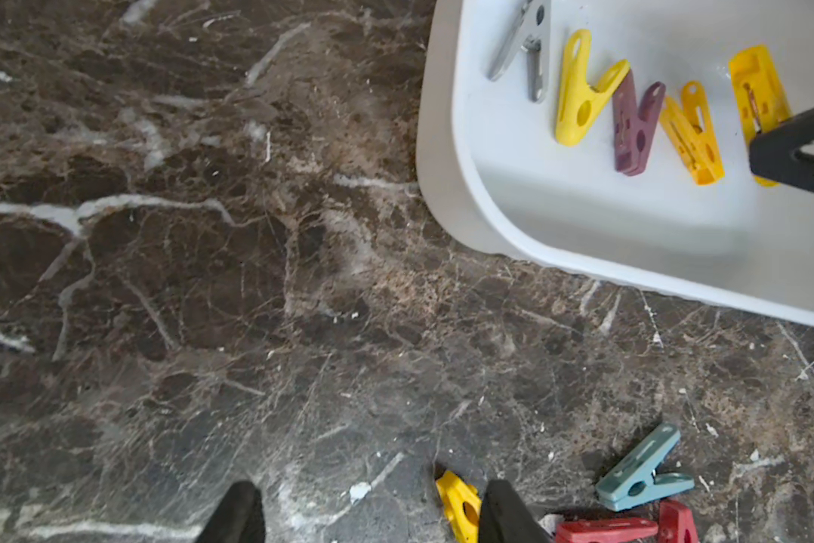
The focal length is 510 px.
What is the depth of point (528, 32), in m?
0.258
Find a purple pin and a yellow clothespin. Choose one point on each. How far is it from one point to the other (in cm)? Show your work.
Purple pin: at (633, 119), depth ≈ 27.2 cm
Yellow clothespin: at (760, 91), depth ≈ 21.7 cm
Offset in the image plane ≈ 2.5 cm
Depth offset = 27.2 - 21.7 = 5.5 cm
Straight-line distance = √(offset in the image plane² + depth offset²) = √(2.5² + 5.5²) = 6.0 cm
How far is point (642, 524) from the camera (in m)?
0.252
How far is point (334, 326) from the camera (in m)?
0.223
